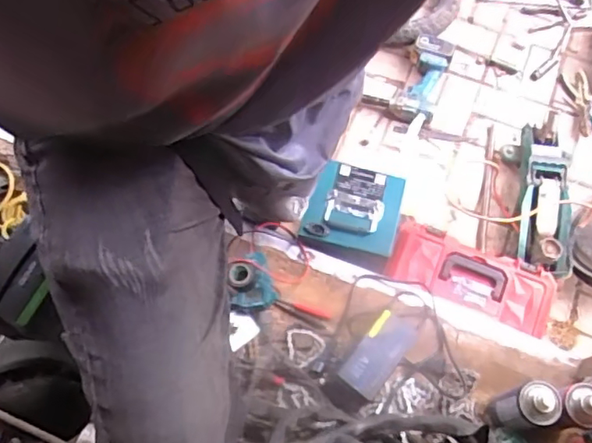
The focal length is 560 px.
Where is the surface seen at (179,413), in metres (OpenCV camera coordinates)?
(-0.090, 0.149, 0.430)

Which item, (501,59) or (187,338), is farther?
(501,59)

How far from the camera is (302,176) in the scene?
60.2 cm

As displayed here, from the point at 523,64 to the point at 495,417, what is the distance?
1.053 meters

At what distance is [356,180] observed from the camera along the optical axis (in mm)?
1077

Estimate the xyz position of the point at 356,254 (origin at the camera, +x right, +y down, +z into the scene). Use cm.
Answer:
(11.3, 6.2, 101.7)

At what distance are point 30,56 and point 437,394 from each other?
0.838m

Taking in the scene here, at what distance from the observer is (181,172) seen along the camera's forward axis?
48.9cm

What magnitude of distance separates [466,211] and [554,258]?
241 mm

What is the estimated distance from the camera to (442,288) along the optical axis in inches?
45.28

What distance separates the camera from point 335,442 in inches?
29.83

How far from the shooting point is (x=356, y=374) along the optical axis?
0.879m

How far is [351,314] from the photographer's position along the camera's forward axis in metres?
1.010

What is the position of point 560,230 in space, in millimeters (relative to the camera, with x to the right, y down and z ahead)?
(614, 21, 1263)

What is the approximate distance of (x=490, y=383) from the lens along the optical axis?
36.99 inches

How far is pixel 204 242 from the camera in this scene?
0.520 meters

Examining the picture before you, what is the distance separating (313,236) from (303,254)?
0.129 ft

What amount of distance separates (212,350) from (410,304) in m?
0.608

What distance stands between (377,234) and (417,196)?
0.455m

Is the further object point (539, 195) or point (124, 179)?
point (539, 195)

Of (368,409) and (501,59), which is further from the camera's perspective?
(501,59)

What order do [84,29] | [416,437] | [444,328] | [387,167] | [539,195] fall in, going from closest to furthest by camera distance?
1. [84,29]
2. [416,437]
3. [444,328]
4. [539,195]
5. [387,167]

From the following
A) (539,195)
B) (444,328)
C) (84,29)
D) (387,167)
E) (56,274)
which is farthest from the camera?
(387,167)
